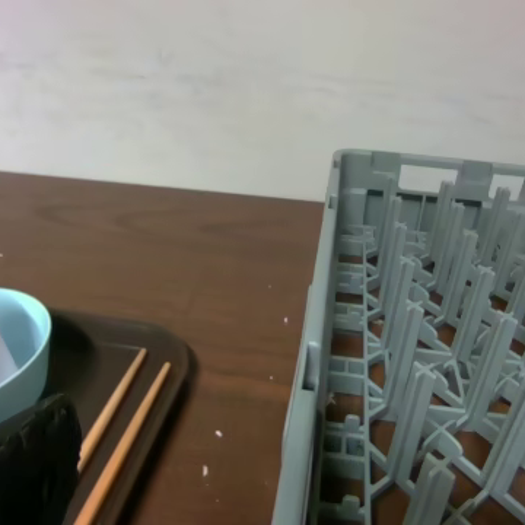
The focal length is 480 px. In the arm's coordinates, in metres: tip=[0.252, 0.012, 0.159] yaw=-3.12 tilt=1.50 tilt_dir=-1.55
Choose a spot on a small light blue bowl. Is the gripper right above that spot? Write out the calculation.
Small light blue bowl: at (18, 312)
Where the gripper would land: below the picture
Offset right in the picture: about -0.185 m
Offset up in the picture: about 0.193 m
Picture right, in the arm's axes = (cos(yaw), sin(yaw)) = (cos(-3.12), sin(-3.12)) = (-1.000, -0.022)
Picture up, in the arm's axes = (-sin(yaw), cos(yaw)) = (0.022, -1.000)
Move = offset right * picture right + offset up * picture up = -0.185 * (-1.000, -0.022) + 0.193 * (0.022, -1.000) = (0.189, -0.189) m
Target = tip + move = (0.252, 0.012) + (0.189, -0.189) = (0.441, -0.177) m
Length of the move = sqrt(0.189^2 + (-0.189)^2) = 0.267 m
Lined up (within 0.02 m)? 0.267 >= 0.02, so no
